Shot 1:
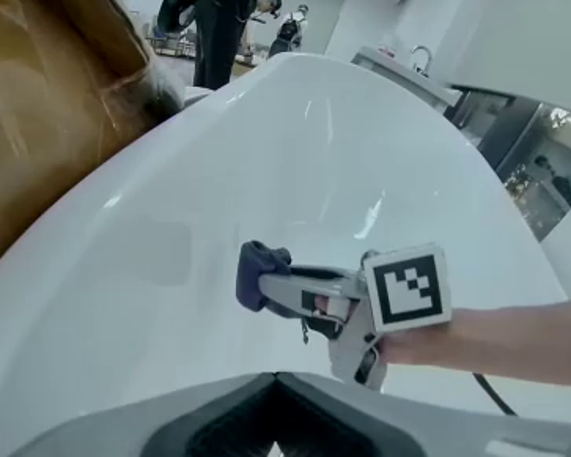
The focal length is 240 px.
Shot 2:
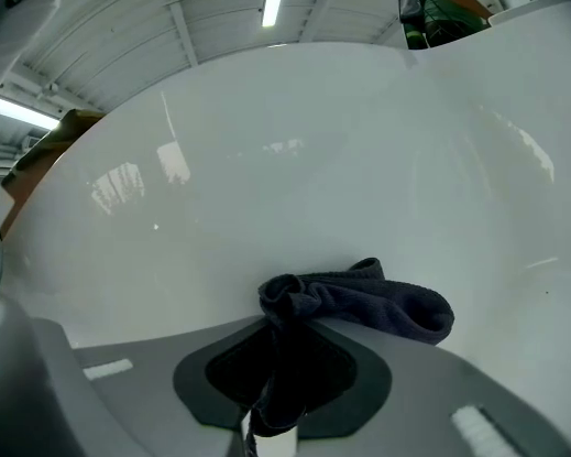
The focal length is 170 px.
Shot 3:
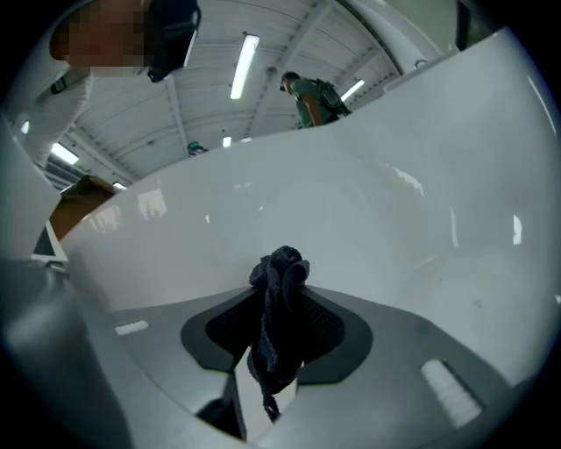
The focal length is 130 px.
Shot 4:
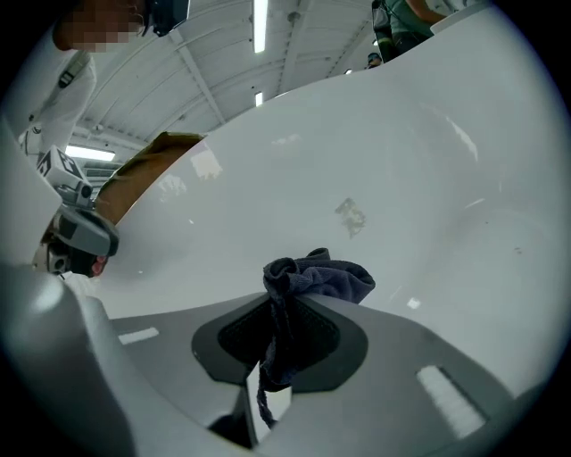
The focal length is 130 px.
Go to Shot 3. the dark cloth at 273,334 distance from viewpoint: 8.3 cm.
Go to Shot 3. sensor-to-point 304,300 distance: 8.6 cm.
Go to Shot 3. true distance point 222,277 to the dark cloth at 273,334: 9.3 cm.
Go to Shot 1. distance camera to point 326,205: 82.5 cm.
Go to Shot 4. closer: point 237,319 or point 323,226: Point 237,319.
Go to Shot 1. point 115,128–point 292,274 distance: 23.6 cm.
